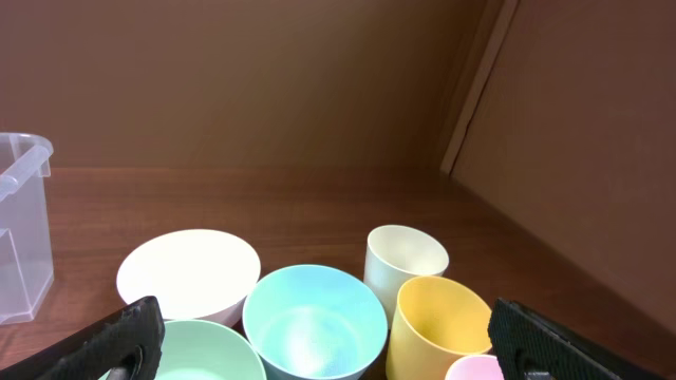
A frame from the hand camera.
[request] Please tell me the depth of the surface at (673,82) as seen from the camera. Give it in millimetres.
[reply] 417 millimetres.
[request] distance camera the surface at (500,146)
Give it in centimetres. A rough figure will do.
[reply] 64 centimetres.
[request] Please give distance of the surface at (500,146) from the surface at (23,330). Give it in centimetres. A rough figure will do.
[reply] 70 centimetres.
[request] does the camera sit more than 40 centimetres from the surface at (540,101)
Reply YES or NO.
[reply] YES.
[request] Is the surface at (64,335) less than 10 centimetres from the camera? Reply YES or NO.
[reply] NO.
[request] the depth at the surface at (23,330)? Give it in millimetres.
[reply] 280 millimetres.
